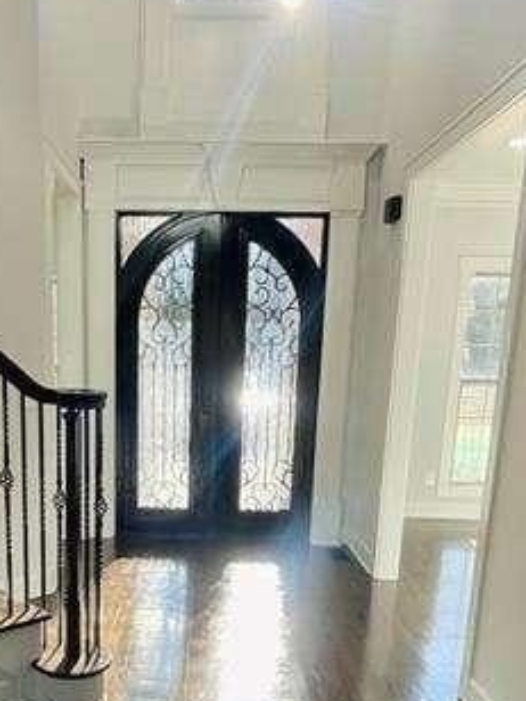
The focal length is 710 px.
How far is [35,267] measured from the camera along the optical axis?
3.83 metres

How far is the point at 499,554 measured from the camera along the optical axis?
9.01 feet

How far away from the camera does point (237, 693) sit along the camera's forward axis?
9.06ft

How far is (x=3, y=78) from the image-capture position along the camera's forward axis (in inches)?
150

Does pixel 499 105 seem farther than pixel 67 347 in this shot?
No

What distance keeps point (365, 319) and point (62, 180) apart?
7.17 ft

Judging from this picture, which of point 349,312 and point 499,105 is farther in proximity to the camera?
point 349,312

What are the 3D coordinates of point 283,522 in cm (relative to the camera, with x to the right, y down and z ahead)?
(14, 134, 532)

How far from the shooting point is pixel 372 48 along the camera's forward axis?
17.2 ft

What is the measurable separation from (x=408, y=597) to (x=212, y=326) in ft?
7.58

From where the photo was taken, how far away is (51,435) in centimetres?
397

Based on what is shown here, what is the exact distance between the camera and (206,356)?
17.2 ft

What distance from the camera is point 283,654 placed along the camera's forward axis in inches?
126

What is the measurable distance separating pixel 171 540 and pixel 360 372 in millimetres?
1822

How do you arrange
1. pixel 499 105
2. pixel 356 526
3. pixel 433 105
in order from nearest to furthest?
pixel 499 105 → pixel 433 105 → pixel 356 526

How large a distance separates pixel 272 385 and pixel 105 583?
77.2 inches

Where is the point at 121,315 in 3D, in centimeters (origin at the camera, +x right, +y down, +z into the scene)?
(-103, -21, 515)

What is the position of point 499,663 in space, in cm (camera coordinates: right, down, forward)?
(89, 119, 262)

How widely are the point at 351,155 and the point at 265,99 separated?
709 mm

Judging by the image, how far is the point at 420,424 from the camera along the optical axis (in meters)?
6.16

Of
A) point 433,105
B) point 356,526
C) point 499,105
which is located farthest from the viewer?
point 356,526

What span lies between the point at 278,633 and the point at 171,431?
2.13 meters

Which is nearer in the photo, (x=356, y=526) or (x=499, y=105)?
(x=499, y=105)
